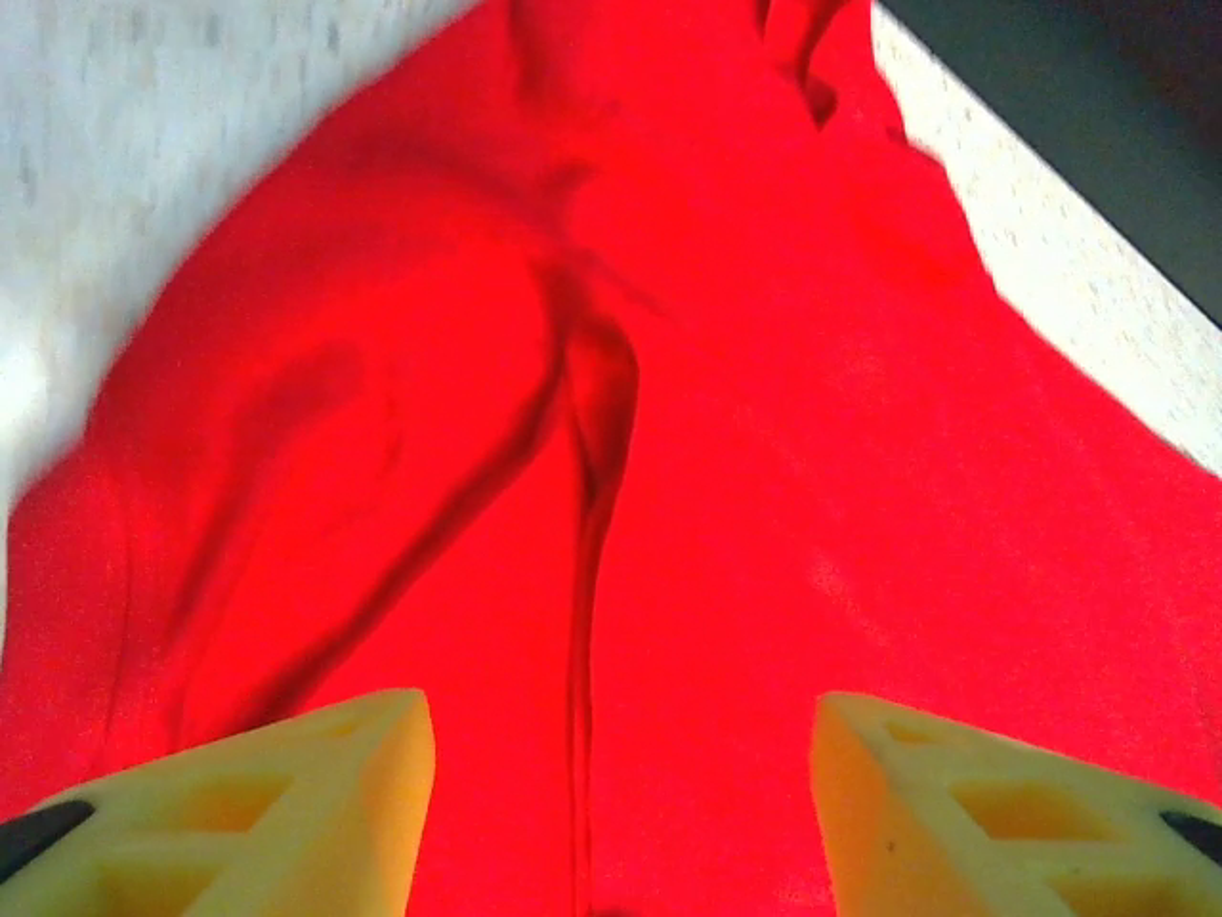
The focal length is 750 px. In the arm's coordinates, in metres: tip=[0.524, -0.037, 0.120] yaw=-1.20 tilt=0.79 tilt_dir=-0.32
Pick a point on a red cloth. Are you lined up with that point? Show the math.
Red cloth: pixel (617, 297)
Going straight down, the gripper lands at: (396, 638)
Offset right in the image: about 0.059 m
Offset up in the image: about 0.093 m
Image right, in the arm's axes = (cos(yaw), sin(yaw)) = (cos(-1.20), sin(-1.20)) = (0.362, -0.932)
Image up, in the arm's axes = (-sin(yaw), cos(yaw)) = (0.932, 0.362)
Move = offset right * image right + offset up * image up = 0.059 * (0.362, -0.932) + 0.093 * (0.932, 0.362) = (0.108, -0.021) m
Target = tip + move = (0.524, -0.037) + (0.108, -0.021) = (0.632, -0.058) m
Length of the move = sqrt(0.108^2 + (-0.021)^2) = 0.110 m
Lined up (within 0.02 m)? 0.110 >= 0.02, so no
